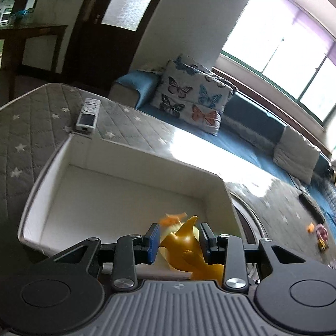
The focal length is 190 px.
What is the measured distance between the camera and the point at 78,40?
1.752 meters

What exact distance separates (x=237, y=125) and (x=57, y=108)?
1.711 meters

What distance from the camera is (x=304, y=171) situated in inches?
68.72

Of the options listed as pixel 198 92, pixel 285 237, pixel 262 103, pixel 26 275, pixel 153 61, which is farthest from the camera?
pixel 262 103

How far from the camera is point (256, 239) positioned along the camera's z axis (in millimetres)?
365

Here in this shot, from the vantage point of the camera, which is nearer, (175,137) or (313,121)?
(175,137)

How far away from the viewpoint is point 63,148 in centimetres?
24.6

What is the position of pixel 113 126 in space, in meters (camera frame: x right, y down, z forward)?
(-0.138, -0.105, 0.468)

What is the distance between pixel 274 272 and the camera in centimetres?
5.8

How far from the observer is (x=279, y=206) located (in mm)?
511

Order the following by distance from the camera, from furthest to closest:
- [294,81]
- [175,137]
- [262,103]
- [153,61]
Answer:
[294,81]
[262,103]
[153,61]
[175,137]

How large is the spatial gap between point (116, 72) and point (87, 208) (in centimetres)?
213.1

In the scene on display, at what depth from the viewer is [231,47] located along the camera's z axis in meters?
2.112

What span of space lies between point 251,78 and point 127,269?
266.0cm

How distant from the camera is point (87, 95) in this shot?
54.7cm

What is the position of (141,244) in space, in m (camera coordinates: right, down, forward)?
(-0.016, 0.045, 0.107)

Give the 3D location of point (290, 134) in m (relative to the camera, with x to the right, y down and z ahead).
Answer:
(1.295, -0.384, 1.722)

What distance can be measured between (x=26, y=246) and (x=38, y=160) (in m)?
0.211

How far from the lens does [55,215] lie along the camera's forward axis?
234mm

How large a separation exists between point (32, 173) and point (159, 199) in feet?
0.772

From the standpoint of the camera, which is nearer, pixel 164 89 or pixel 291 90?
pixel 164 89

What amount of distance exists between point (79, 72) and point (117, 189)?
2358 millimetres

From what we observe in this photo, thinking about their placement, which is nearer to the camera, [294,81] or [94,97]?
[94,97]
